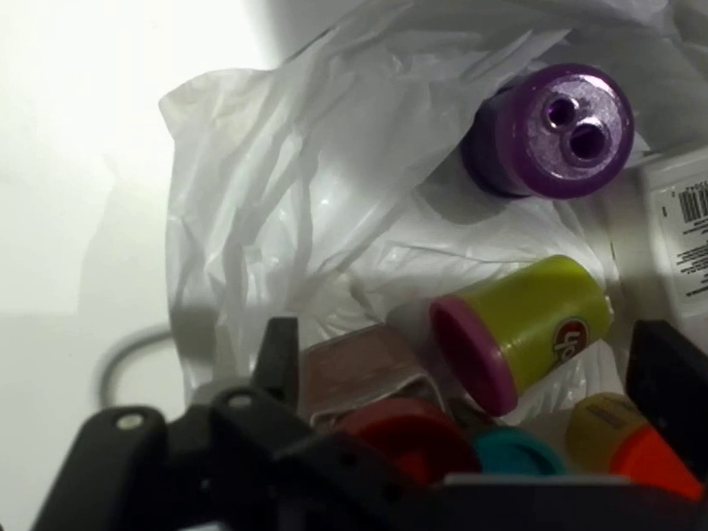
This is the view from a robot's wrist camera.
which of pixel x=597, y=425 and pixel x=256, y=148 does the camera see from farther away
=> pixel x=597, y=425
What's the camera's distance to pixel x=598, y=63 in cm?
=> 24.5 centimetres
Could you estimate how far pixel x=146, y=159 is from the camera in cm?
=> 24.9 centimetres
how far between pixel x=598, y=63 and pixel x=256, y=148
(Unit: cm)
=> 14.6 centimetres
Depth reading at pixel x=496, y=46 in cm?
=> 22.0 centimetres
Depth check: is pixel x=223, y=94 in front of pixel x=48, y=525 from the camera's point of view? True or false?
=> false
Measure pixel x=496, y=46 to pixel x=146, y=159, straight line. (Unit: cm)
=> 14.2 centimetres
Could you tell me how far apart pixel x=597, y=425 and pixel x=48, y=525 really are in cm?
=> 22.2 centimetres
